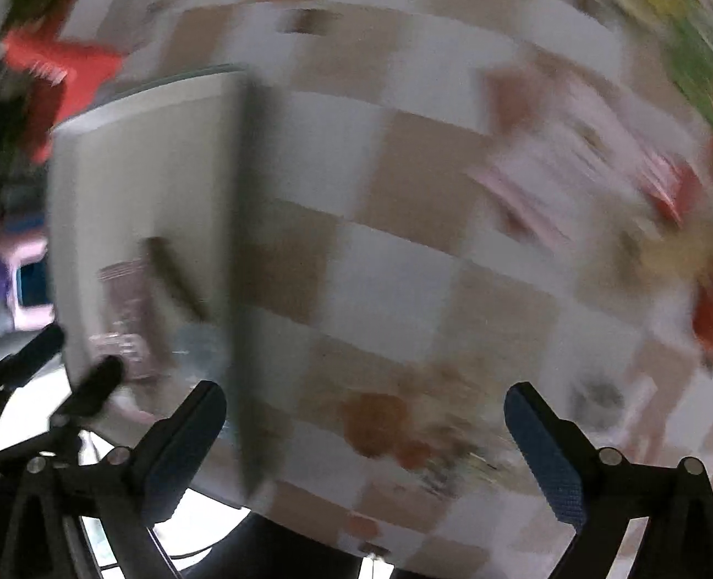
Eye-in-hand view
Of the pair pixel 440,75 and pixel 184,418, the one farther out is pixel 440,75.
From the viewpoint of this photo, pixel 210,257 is 194mm away.
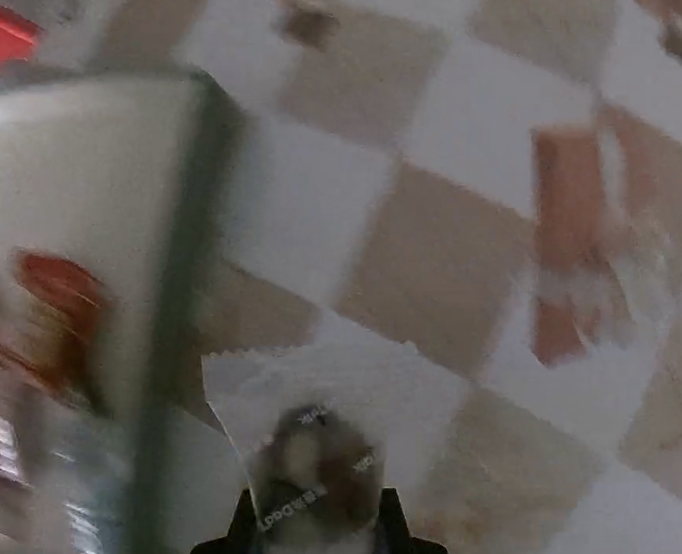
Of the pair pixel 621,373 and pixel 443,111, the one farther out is pixel 443,111.
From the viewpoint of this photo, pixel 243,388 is 129mm away.
